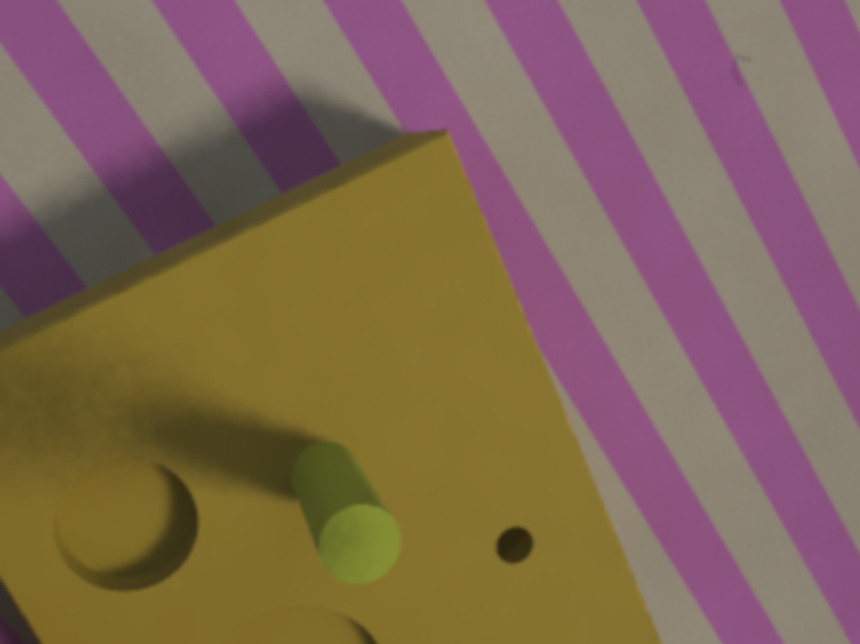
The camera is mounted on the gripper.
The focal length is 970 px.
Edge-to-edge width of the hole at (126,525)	0.02 metres
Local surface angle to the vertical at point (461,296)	90 deg
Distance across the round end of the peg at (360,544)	0.01 metres
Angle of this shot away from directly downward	18 deg
